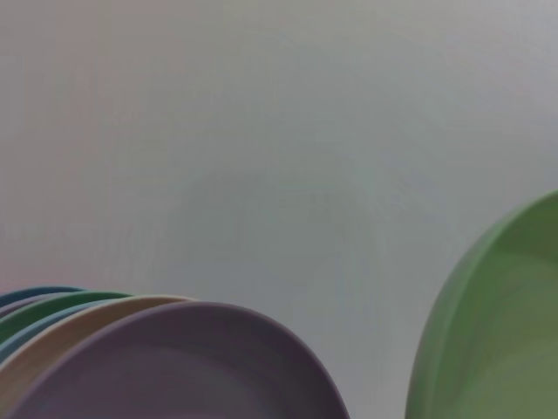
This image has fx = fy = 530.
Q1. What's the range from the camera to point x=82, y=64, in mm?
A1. approximately 373 mm

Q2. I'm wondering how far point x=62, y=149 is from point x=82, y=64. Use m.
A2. approximately 0.062 m

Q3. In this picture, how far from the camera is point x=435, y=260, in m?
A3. approximately 0.438 m

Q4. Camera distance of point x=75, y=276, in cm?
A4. approximately 36.4 cm

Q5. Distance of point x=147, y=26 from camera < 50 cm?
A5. yes

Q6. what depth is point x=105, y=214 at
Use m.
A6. approximately 0.371 m

